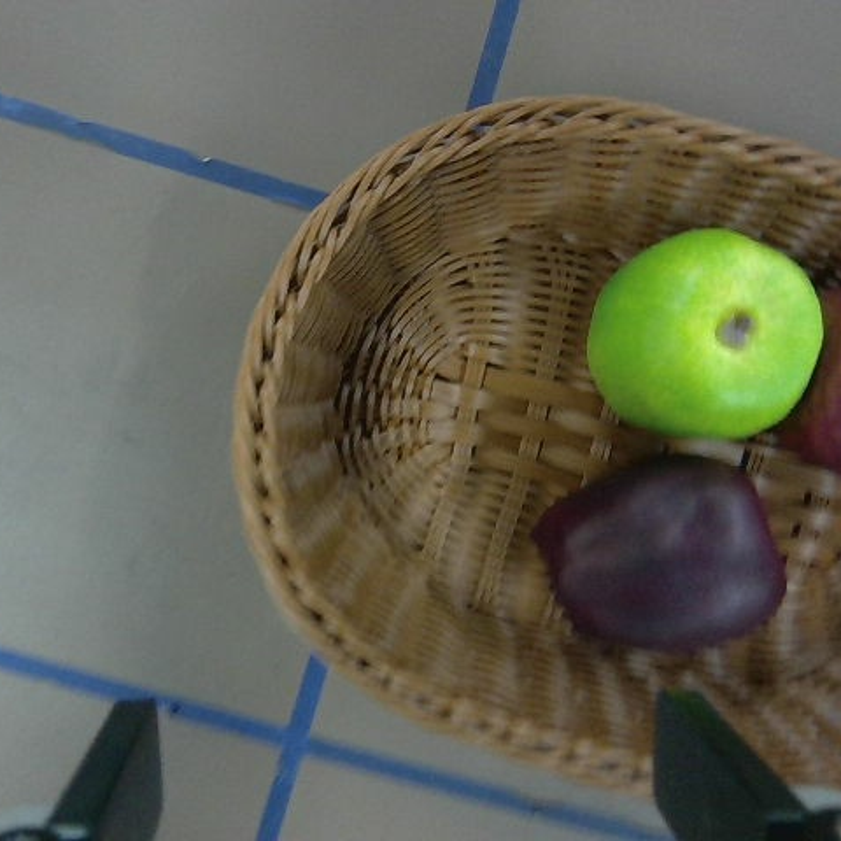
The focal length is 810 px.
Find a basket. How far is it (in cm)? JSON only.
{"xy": [417, 410], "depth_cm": 34.8}
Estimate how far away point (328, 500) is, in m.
0.34
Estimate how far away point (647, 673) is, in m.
0.35
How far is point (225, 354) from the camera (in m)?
0.36
